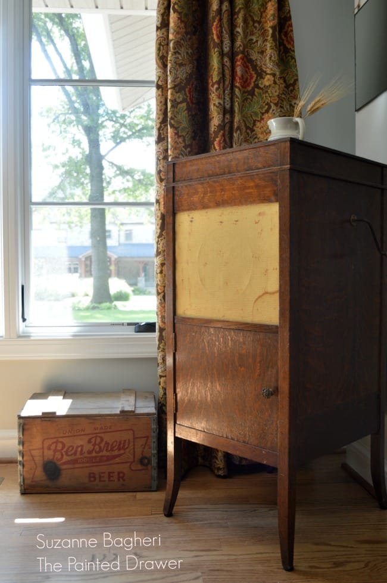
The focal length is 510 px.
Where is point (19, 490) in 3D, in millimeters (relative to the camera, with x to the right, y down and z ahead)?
(-680, 777, 2004)

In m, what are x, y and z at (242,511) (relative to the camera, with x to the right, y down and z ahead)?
(0.18, 0.79, 1.84)

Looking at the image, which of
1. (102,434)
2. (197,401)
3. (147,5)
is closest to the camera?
(197,401)

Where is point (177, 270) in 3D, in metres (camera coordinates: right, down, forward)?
(-0.05, -0.07, 1.71)

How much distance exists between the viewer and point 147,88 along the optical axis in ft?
7.86

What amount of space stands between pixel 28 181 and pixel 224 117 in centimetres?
94

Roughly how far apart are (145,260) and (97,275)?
24cm

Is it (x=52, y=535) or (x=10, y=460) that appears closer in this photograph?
(x=52, y=535)

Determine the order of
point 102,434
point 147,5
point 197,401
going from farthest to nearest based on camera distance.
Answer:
point 147,5, point 102,434, point 197,401

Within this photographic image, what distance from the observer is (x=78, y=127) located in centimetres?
238

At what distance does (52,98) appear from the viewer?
7.73ft

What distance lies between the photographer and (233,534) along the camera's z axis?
168cm

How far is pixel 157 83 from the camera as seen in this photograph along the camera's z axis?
211 centimetres

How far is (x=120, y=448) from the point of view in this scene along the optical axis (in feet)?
6.52

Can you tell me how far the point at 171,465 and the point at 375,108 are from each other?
1.57 metres

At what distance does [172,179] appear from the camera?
1715mm

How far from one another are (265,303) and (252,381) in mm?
238

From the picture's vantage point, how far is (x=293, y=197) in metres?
1.40

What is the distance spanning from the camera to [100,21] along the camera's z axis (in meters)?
2.34

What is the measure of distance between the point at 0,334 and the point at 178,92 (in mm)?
1330

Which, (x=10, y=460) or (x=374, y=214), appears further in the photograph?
(x=10, y=460)

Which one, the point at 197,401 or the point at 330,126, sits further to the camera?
the point at 330,126

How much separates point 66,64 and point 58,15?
0.69 feet
